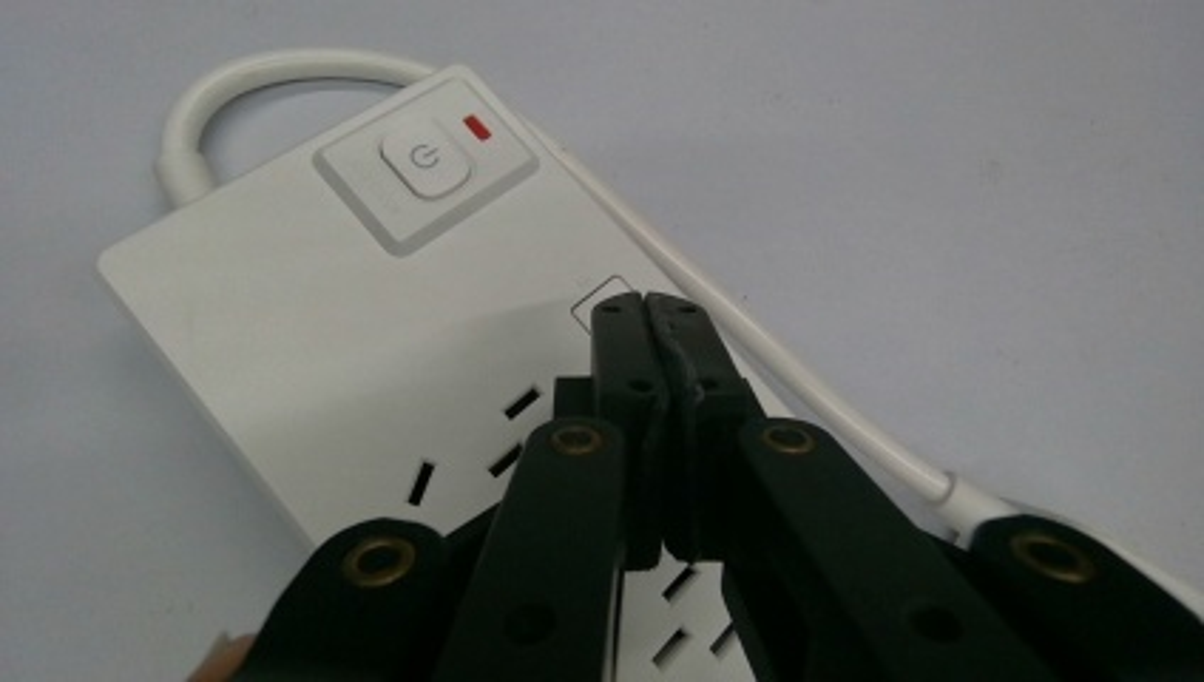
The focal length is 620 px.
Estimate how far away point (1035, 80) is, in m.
0.224
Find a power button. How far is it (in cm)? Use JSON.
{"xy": [433, 166], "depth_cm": 12.8}
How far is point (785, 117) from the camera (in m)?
0.191
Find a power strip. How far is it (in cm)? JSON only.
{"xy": [362, 296], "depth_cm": 11.8}
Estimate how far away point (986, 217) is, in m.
0.196
